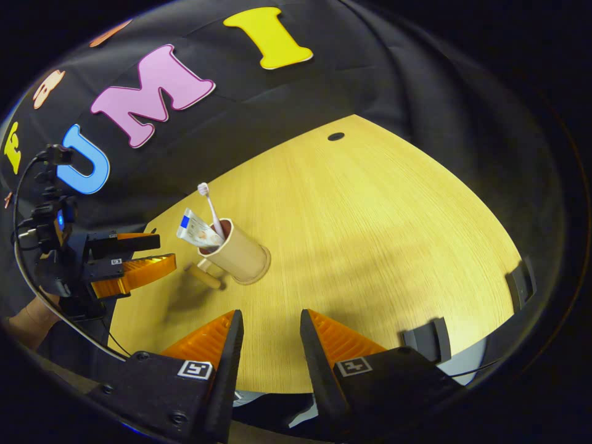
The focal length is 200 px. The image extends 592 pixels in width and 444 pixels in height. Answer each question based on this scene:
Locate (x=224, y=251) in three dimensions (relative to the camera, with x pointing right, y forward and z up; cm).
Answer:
(-9.8, 25.9, -4.7)

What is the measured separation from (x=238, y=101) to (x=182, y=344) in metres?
0.654

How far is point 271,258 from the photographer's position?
344mm

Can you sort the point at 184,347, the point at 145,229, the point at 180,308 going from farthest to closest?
the point at 145,229 > the point at 180,308 > the point at 184,347

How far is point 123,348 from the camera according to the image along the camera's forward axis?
31.0 centimetres

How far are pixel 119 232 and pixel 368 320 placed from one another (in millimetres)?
1110

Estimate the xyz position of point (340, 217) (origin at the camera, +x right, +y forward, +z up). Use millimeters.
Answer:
(78, 338, 8)

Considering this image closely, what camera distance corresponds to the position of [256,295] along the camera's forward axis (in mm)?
302

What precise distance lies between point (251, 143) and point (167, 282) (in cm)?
57.1

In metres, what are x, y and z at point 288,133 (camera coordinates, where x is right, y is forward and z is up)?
(-0.015, 0.633, 0.352)

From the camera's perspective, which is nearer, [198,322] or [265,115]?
[198,322]

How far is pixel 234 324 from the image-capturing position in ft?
0.371

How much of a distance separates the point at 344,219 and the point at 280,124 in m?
0.467

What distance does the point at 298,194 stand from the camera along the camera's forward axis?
431 mm

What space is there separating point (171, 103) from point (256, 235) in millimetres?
527

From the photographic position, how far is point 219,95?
0.445 meters

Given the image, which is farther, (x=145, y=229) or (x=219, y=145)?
(x=145, y=229)

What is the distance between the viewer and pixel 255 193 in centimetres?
51.1

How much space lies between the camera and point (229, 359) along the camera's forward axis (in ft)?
0.245

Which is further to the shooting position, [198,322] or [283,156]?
[283,156]

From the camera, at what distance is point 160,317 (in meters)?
0.344

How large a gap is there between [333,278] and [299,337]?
0.105 meters

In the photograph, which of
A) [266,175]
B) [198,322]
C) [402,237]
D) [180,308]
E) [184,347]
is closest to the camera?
[184,347]
